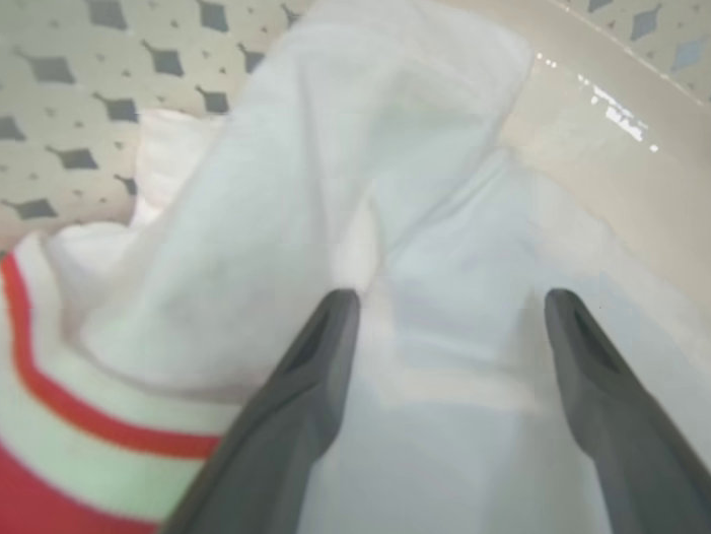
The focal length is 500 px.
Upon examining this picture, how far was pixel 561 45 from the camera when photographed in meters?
0.113

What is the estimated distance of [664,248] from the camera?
0.385 ft

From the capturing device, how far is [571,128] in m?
0.120

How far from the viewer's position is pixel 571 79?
0.385 ft

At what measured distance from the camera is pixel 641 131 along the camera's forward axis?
11.5cm

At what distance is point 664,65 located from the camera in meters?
0.100

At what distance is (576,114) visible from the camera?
0.391 ft

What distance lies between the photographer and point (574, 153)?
121 millimetres

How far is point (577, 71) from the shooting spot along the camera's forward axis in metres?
0.116
